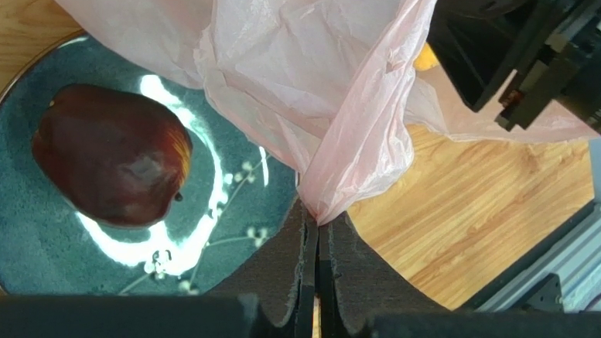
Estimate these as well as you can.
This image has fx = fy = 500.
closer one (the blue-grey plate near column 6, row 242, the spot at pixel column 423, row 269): The blue-grey plate near column 6, row 242
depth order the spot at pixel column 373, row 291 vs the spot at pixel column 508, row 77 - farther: The spot at pixel column 508, row 77
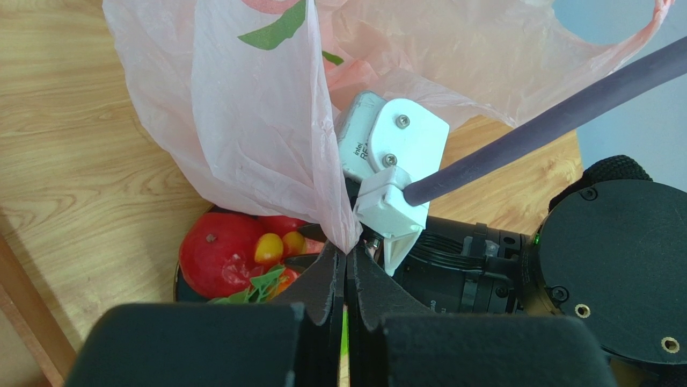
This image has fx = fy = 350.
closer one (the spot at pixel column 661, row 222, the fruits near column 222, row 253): The spot at pixel column 661, row 222
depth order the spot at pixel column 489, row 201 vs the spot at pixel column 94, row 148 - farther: The spot at pixel column 489, row 201
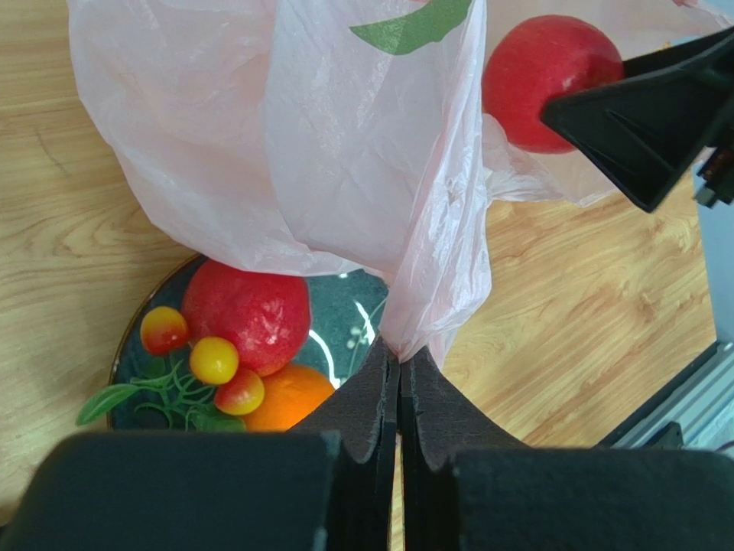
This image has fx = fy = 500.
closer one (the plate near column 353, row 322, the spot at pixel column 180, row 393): The spot at pixel column 180, row 393
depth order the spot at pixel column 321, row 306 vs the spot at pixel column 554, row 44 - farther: The spot at pixel column 321, row 306
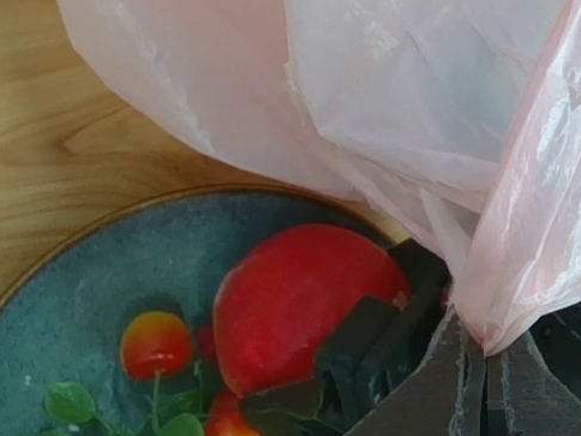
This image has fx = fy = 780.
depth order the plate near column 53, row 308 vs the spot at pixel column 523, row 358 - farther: The plate near column 53, row 308
